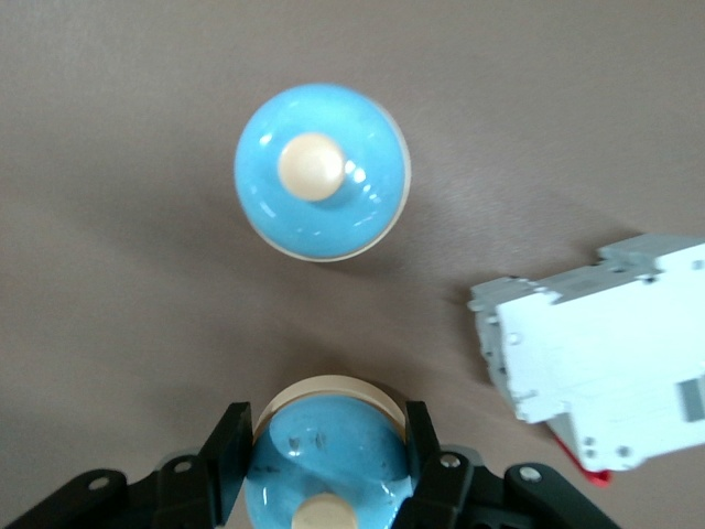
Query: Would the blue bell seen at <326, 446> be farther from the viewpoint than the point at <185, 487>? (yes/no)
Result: Yes
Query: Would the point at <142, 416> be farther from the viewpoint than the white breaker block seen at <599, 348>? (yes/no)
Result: Yes
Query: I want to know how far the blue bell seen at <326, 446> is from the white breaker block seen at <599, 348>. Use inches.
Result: I get 3.7 inches.
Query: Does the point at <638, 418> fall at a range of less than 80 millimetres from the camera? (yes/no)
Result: No
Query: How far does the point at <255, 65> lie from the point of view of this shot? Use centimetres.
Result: Estimated at 16.1 centimetres.
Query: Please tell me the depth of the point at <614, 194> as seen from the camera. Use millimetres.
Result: Looks like 164 millimetres.
